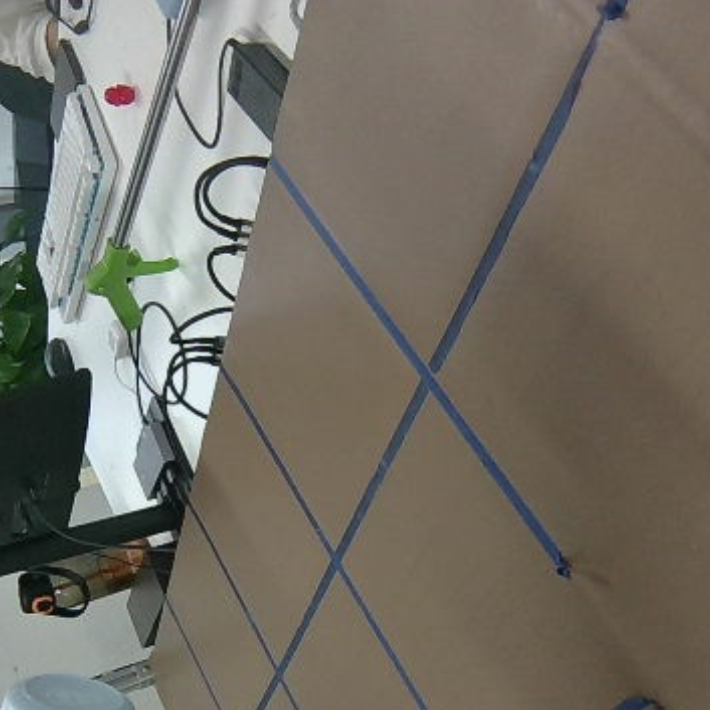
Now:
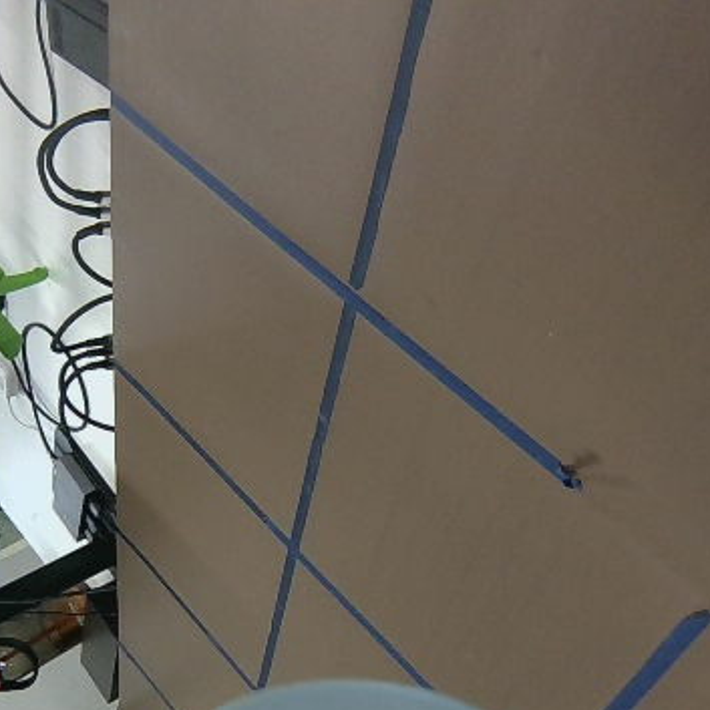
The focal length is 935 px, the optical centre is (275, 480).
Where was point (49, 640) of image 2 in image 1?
[102, 580]
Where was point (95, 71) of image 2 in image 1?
[262, 122]
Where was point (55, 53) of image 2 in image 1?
[230, 94]
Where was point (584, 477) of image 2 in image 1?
[574, 570]
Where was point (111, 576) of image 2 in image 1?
[171, 538]
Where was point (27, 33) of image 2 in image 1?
[209, 63]
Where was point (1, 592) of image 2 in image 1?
[73, 530]
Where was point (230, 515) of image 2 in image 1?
[288, 519]
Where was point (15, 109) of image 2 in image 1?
[183, 123]
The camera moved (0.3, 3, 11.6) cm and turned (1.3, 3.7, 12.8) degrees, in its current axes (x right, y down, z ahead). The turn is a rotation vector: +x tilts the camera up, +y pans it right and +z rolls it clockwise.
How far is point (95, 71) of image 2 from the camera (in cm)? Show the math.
Match in image 1: (262, 122)
Lens distortion: small
Corrected for the turn = (262, 122) rotated by (-1.3, -3.7, -12.8) degrees = (126, 162)
Parallax in y = 162 − 71 = 91 px
Pixels from centre = 162 − 480 = -318 px
Depth = (focal length × move down − pixels from centre × move ahead) ÷ parallax = (935 × 3 − (-318) × 11.6) ÷ 91 = (2805 − (-3688.8)) ÷ 91 = 6493.8 ÷ 91 = 71.4 cm
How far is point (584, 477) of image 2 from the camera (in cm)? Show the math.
Match in image 1: (574, 570)
Lens distortion: small
Corrected for the turn = (574, 570) rotated by (-1.3, -3.7, -12.8) degrees = (524, 529)
Parallax in x = 524 − 584 = -60 px
Pixels from centre = 524 − 275 = 249 px
Depth = (focal length × move right − pixels from centre × move ahead) ÷ parallax = (935 × 0.3 − 249 × 11.6) ÷ (-60) = (280.5 − 2888.4) ÷ (-60) = -2607.9 ÷ (-60) = 43.5 cm
